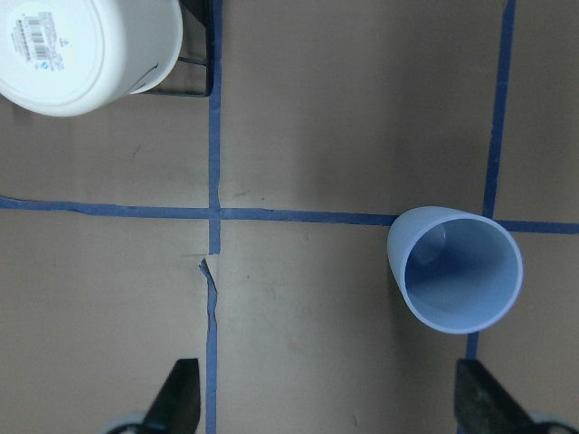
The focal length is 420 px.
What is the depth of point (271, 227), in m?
0.377
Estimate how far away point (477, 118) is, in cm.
35.9
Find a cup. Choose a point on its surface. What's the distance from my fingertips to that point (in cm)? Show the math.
Where the fingertips would meet: pixel (324, 369), depth ~ 16.0 cm
Cup: pixel (455, 261), depth ~ 35.0 cm
Ahead = object depth - fingertip depth = 35.0 - 16.0 = 19.0 cm
Right of the fingertips ~ 12.4 cm
Down from the fingertips ~ -2.2 cm
Straight-line distance = sqrt(ahead**2 + right**2 + down**2) = sqrt(19.0**2 + 12.4**2 + (-2.2)**2) = 22.8 cm
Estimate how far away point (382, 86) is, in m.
0.356
